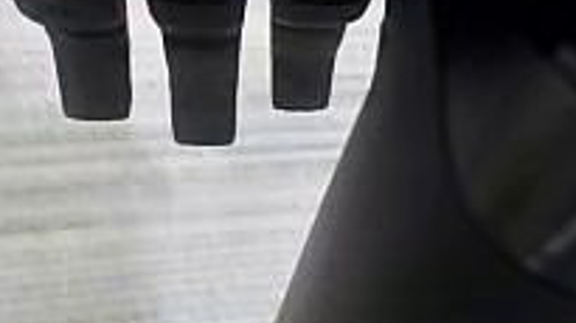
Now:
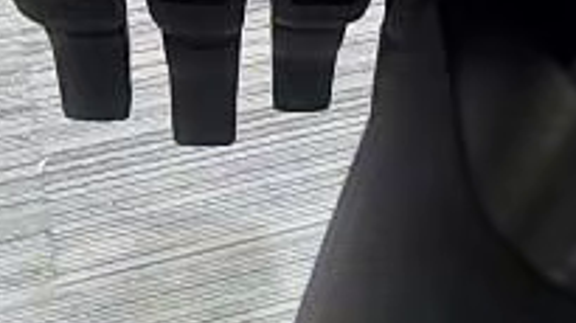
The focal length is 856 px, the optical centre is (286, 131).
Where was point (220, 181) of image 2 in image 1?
out of view
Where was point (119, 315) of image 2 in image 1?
out of view
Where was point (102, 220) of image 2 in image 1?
out of view
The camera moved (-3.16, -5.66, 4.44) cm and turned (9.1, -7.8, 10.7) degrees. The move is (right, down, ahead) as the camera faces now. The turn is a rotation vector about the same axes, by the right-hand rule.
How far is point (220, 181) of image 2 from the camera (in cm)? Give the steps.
Match in image 1: out of view, so can't triangulate
Depth by eye ≈ 61.7 cm
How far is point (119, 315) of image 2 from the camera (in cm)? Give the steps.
Match in image 1: out of view, so can't triangulate
Depth by eye ≈ 57.5 cm
